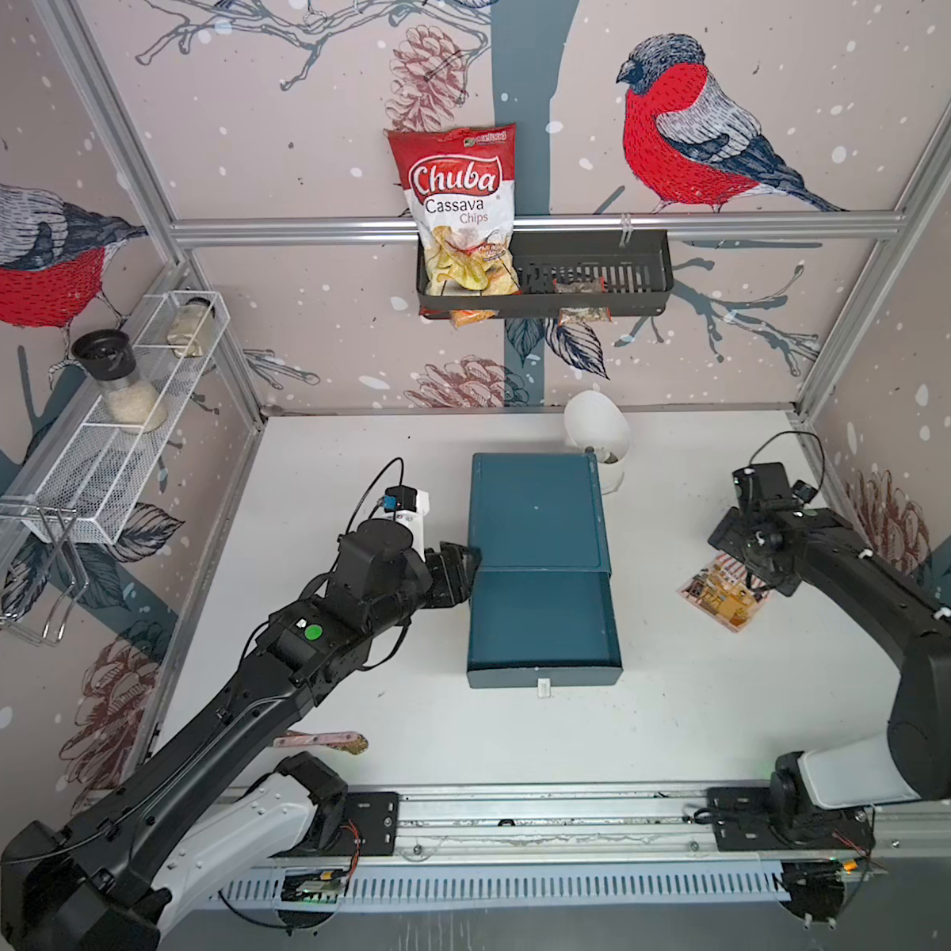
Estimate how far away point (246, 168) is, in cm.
89.9
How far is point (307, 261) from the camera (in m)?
1.012
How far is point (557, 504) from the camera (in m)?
0.803
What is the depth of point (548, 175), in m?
0.923
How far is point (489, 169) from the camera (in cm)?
82.6
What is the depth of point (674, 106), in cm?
84.4
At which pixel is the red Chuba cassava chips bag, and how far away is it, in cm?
(460, 184), 82.4 cm
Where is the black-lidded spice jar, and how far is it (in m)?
(129, 403), 0.741 m
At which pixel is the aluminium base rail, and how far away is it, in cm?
(637, 814), 75.7 cm
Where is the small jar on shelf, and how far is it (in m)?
(188, 336), 0.843 m
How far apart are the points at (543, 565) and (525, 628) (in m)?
0.096
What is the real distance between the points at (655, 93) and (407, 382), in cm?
68.4
